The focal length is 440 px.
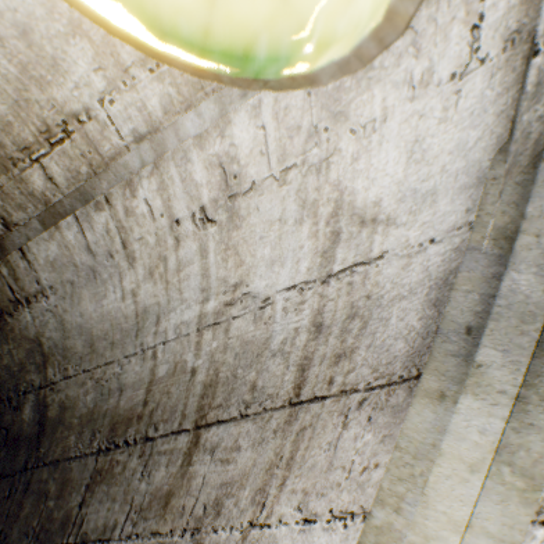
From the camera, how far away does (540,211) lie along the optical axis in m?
0.88

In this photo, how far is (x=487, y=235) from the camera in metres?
0.95

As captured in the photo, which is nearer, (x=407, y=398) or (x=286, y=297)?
(x=407, y=398)

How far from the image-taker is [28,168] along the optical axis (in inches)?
42.2

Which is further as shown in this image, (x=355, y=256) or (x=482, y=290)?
(x=355, y=256)

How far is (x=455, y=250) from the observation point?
3.24 feet

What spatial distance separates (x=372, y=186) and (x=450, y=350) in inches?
15.1

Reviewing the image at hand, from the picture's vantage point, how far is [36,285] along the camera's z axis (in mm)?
1313

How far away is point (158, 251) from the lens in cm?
119

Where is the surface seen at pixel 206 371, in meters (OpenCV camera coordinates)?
(-0.19, 0.28, 1.22)

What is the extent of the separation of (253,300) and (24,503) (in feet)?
3.86

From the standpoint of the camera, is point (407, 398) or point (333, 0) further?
point (407, 398)

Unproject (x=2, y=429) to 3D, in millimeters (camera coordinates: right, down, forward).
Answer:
(-1043, 607, 1562)

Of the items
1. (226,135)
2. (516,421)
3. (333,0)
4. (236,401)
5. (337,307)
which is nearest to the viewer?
(333,0)

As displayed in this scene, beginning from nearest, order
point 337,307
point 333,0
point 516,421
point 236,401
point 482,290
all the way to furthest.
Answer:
point 333,0, point 516,421, point 482,290, point 337,307, point 236,401

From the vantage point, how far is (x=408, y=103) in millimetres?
946

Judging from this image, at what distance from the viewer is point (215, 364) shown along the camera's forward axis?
1207 mm

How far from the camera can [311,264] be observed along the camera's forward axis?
109 centimetres

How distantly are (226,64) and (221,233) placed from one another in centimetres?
55

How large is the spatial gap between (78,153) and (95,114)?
0.37ft

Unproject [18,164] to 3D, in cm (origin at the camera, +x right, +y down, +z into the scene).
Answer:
(-62, -26, 106)

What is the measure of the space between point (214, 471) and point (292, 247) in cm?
63

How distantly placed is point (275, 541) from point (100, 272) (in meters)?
0.86
